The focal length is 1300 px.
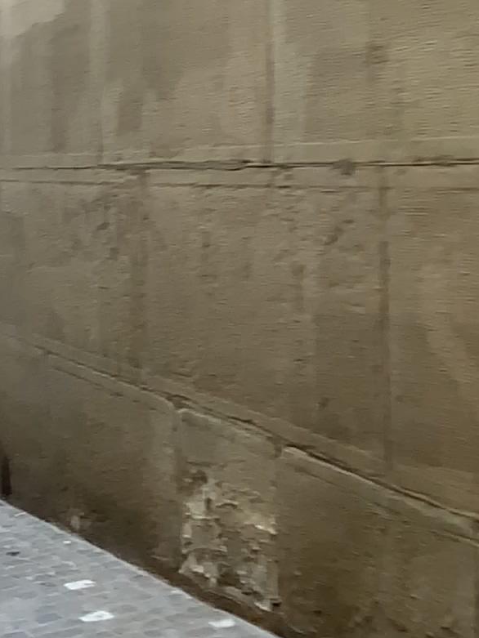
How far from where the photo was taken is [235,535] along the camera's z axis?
4.65m

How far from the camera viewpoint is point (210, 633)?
4.44 meters

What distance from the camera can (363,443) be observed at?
12.6ft

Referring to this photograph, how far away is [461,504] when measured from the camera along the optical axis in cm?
342

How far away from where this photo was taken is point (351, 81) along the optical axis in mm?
3700

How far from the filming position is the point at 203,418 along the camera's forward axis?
4.82 m

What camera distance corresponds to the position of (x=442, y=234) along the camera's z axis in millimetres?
3380

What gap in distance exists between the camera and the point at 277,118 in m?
4.10

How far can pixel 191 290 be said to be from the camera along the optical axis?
4.81 metres
